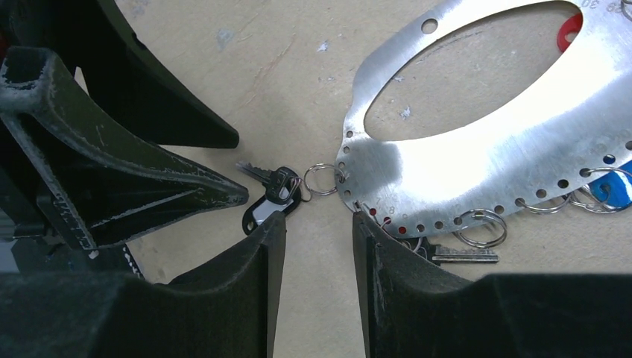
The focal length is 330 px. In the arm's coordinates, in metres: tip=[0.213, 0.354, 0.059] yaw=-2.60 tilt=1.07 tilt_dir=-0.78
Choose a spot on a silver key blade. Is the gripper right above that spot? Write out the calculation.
Silver key blade: at (257, 173)
Going straight down, the gripper lands at: (351, 218)
Error right in the picture: about -0.064 m
Error up in the picture: about 0.031 m
Picture right, in the arm's axes = (cos(yaw), sin(yaw)) = (cos(-2.60), sin(-2.60)) = (-0.857, -0.516)
Picture up, in the arm's axes = (-sin(yaw), cos(yaw)) = (0.516, -0.857)
Move = error right * picture right + error up * picture up = -0.064 * (-0.857, -0.516) + 0.031 * (0.516, -0.857) = (0.071, 0.006) m
New position = tip + move = (0.213, 0.354) + (0.071, 0.006) = (0.284, 0.360) m
Distance to move = sqrt(0.071^2 + 0.006^2) = 0.071 m
Lined up (within 0.02 m)? 0.071 >= 0.02, so no
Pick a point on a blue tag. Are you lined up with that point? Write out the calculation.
Blue tag: at (612, 183)
Going straight down, the gripper lands at: (351, 218)
Error right in the picture: about 0.124 m
Error up in the picture: about 0.015 m
Picture right, in the arm's axes = (cos(yaw), sin(yaw)) = (cos(-2.60), sin(-2.60)) = (-0.857, -0.516)
Picture up, in the arm's axes = (-sin(yaw), cos(yaw)) = (0.516, -0.857)
Move = error right * picture right + error up * picture up = 0.124 * (-0.857, -0.516) + 0.015 * (0.516, -0.857) = (-0.099, -0.077) m
New position = tip + move = (0.213, 0.354) + (-0.099, -0.077) = (0.114, 0.277) m
Distance to move = sqrt((-0.099)^2 + (-0.077)^2) = 0.125 m
Lined up (within 0.02 m)? 0.125 >= 0.02, so no
